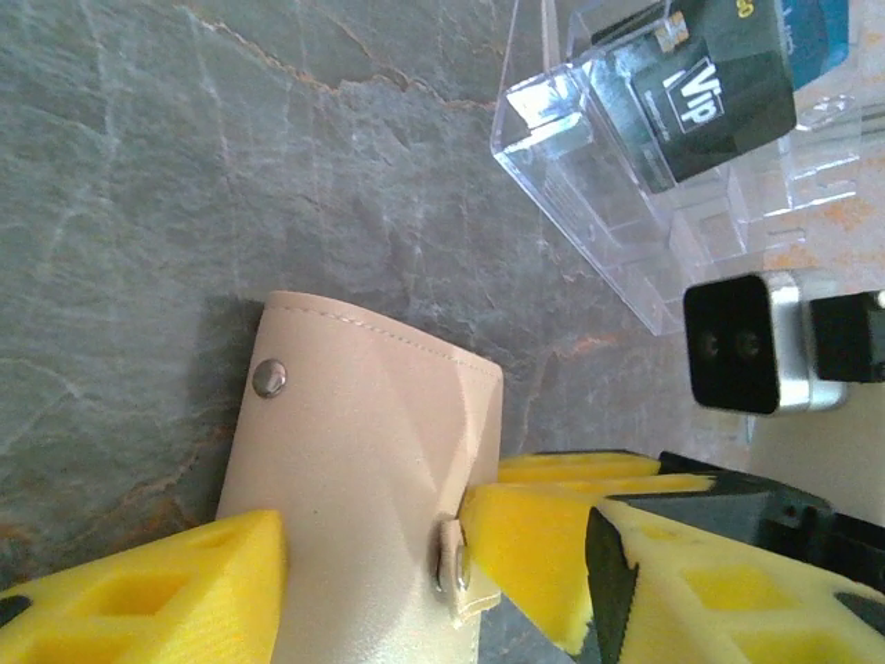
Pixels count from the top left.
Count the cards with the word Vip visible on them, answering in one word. One
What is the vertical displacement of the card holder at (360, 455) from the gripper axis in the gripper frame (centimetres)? up by 0.8 centimetres
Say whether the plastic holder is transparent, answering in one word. Yes
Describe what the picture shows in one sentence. Yellow gripper fingers are around a beige leather-like case with metal studs on a grey stone-patterned surface, near a clear plastic holder containing cards.
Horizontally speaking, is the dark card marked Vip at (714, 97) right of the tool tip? yes
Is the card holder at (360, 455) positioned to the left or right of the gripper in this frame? left
